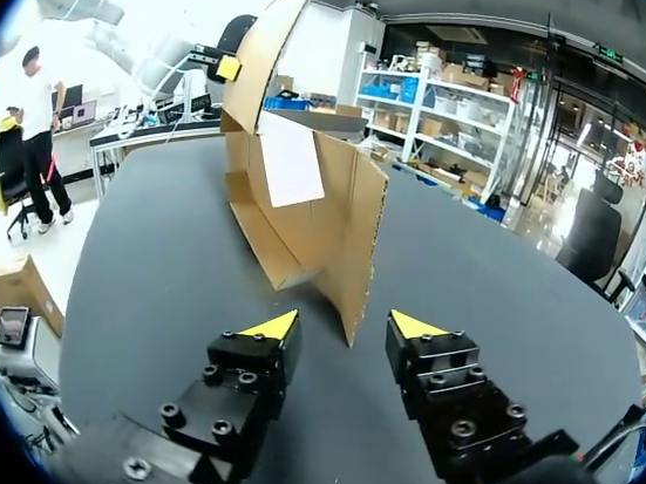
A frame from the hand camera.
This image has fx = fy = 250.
Compute the depth of the surface at (433, 82) in camera coordinates. (Unit: feet) Roughly is fine.
7 feet
Find the distance between the surface at (482, 79) and the camera. (Unit: feet) Roughly is fine.
5 feet
From where the camera is, is the surface at (514, 141) the more distant one compared to the surface at (153, 141)? Yes or no?
yes
Along the viewing direction, how far away is the surface at (444, 74)? (Unit: feet) Roughly is fine.
7 feet
